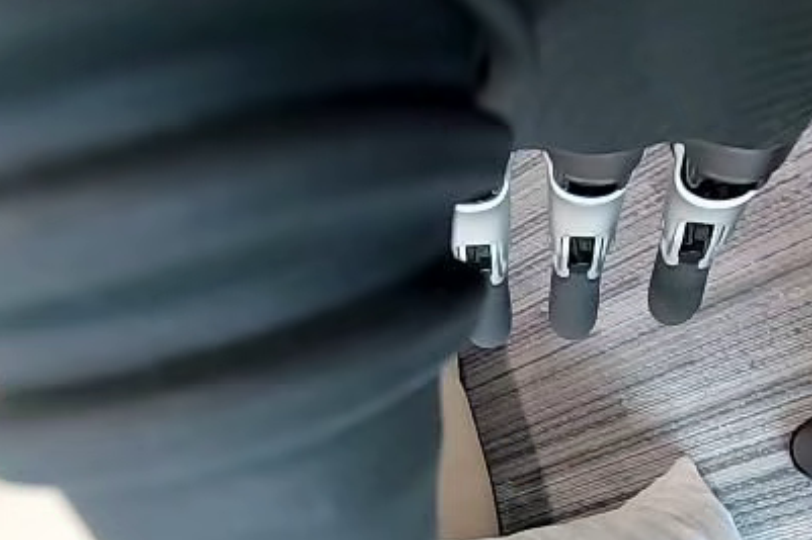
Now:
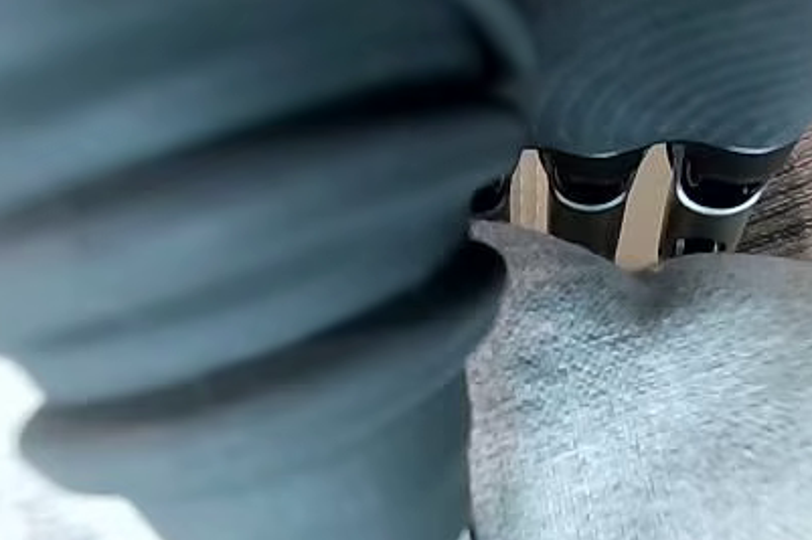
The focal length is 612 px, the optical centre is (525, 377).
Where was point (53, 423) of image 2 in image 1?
on the gripper
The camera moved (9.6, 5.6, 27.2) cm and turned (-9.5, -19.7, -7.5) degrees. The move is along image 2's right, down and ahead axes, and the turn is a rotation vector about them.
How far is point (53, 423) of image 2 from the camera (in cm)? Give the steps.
Match in image 1: it moves with the camera, so can't triangulate
Depth ≈ 5.8 cm
